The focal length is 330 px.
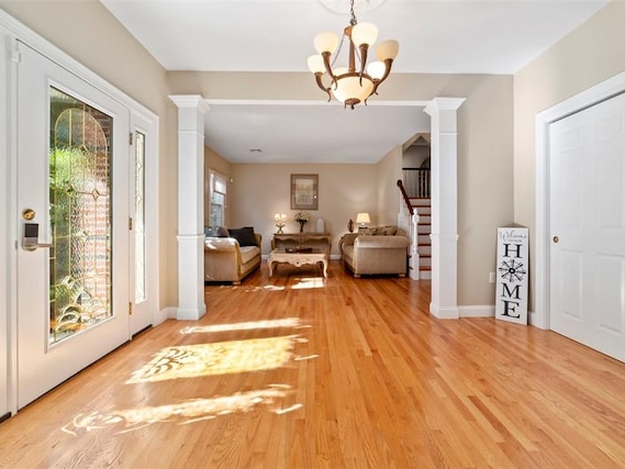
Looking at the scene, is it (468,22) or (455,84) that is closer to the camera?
(468,22)

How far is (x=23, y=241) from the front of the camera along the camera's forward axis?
1.73 m

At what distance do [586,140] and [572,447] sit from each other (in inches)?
92.1

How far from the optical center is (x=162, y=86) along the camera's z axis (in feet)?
10.8

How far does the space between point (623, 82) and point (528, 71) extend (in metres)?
1.12

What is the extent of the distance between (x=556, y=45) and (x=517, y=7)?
0.76m

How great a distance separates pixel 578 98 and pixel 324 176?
6.82m

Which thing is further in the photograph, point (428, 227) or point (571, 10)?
point (428, 227)

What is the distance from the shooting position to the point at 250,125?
18.6ft

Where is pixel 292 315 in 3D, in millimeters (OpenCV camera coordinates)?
(-207, 864, 3514)

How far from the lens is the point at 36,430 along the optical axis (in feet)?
5.12

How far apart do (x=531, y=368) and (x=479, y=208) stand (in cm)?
176

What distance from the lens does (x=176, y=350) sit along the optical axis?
2558mm

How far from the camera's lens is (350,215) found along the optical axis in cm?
921

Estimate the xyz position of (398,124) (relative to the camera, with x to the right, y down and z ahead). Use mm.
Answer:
(1436, -1835, 5493)

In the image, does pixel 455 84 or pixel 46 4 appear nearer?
pixel 46 4

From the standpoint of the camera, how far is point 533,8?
94.2 inches

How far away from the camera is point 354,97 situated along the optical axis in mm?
2313

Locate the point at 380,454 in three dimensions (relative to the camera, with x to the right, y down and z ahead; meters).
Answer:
(0.28, 0.91, 1.36)

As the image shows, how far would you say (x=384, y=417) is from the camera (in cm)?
162

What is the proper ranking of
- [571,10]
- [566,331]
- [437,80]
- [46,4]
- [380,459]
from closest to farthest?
[380,459] < [46,4] < [571,10] < [566,331] < [437,80]

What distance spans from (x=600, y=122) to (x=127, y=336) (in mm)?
4071

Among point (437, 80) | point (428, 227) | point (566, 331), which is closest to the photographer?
point (566, 331)
